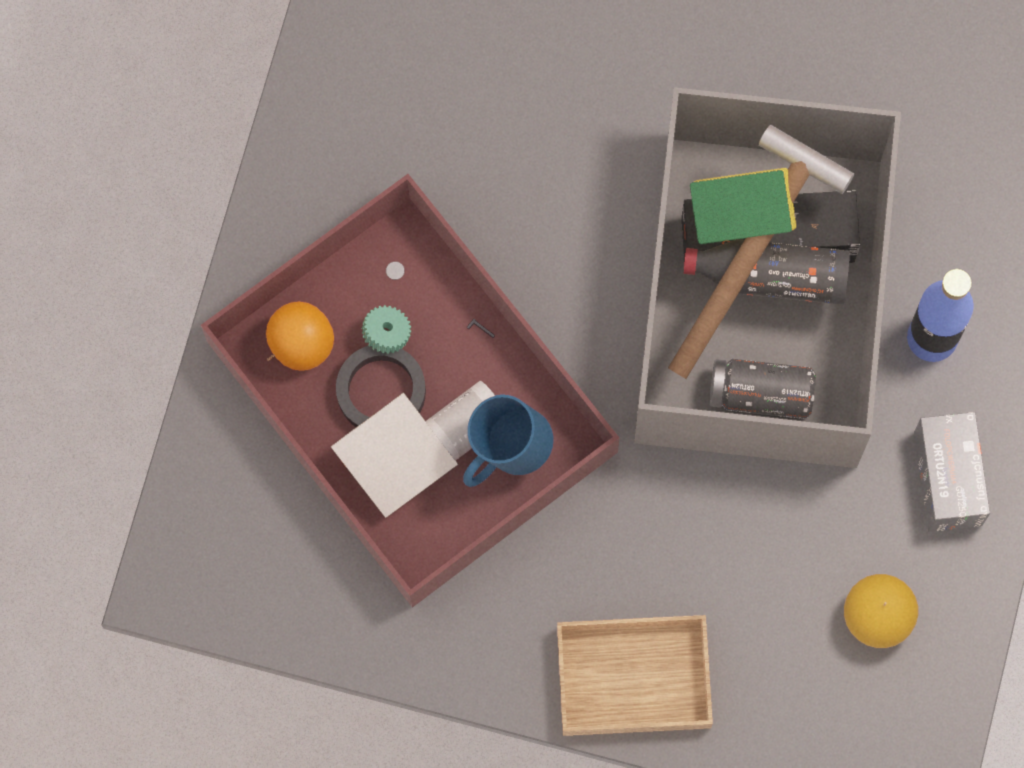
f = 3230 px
How far is the bottle at x=941, y=317 from where the picture was taken? Answer: Approximately 3.63 m
Compute the depth of the jar at x=763, y=388 in camera coordinates. Answer: Approximately 3.72 m
As seen in the photo, which lies farther from the camera: the surface at x=181, y=326 or the surface at x=503, y=619? Answer: The surface at x=181, y=326
Is the surface at x=742, y=269 in excess of 2 m from the lens? Reply YES or NO. Answer: YES
Has the surface at x=478, y=331 got more than 5 m of space between it and the camera? Reply YES or NO. Answer: NO
please estimate depth for the surface at x=719, y=242 Answer: Approximately 3.74 m
How far would I have to move to get from the jar at x=763, y=388 to the bottle at x=941, y=317 in a straight line? Answer: Approximately 0.22 m
i need the depth for the surface at x=773, y=123 Answer: Approximately 3.75 m
